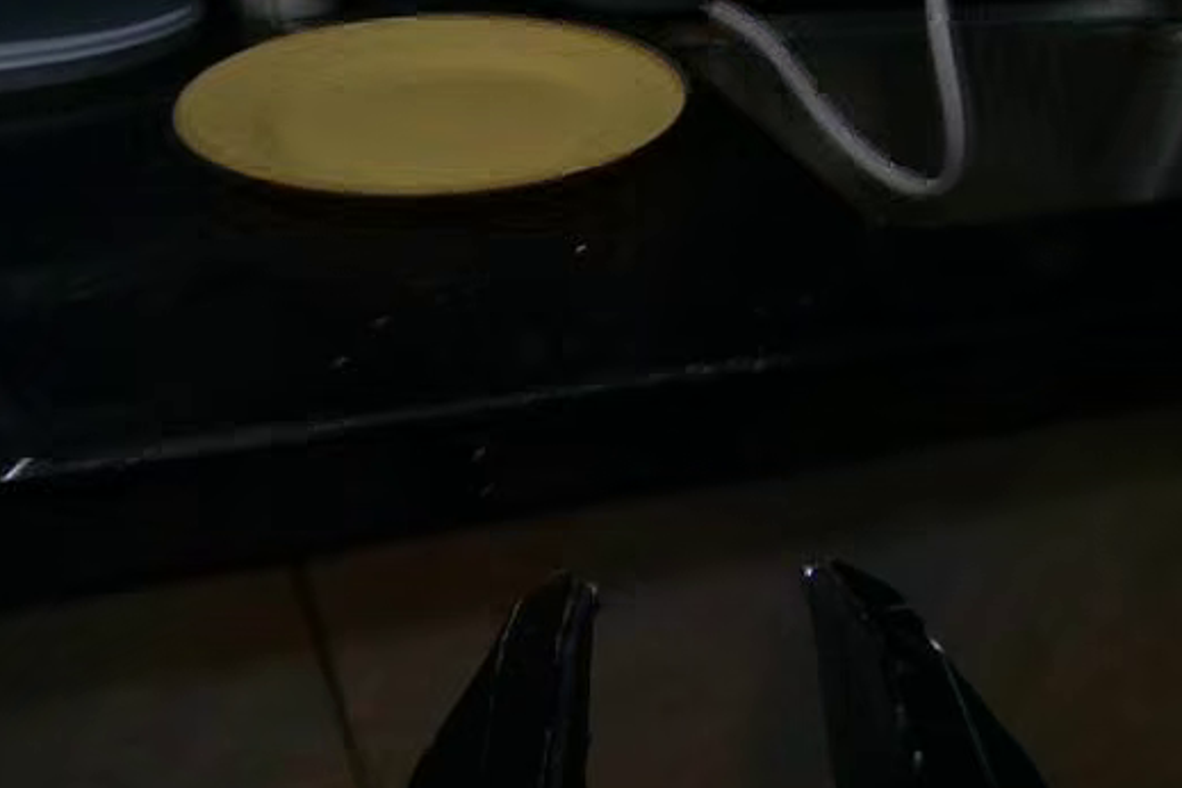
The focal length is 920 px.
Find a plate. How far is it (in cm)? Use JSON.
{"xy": [424, 103], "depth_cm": 43.2}
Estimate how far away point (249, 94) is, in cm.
41.2
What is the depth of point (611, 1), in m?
0.610
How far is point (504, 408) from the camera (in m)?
0.231
